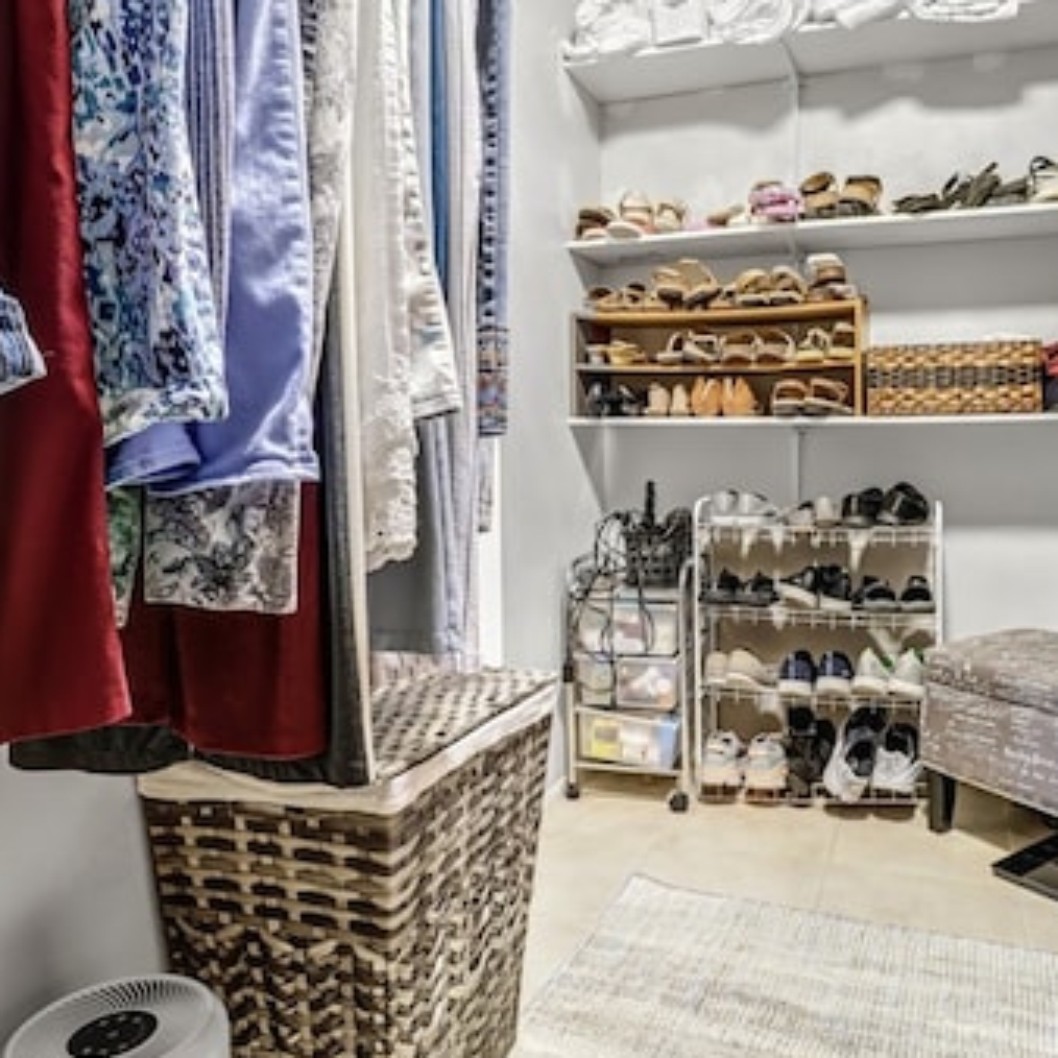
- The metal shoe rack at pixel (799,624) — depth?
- Roughly 101.2 inches.
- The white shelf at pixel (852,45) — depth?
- Roughly 96.0 inches.
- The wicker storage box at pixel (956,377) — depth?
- Roughly 91.5 inches.
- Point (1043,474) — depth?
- Roughly 98.1 inches.
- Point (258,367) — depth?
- Roughly 35.6 inches.
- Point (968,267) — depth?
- Roughly 98.6 inches.
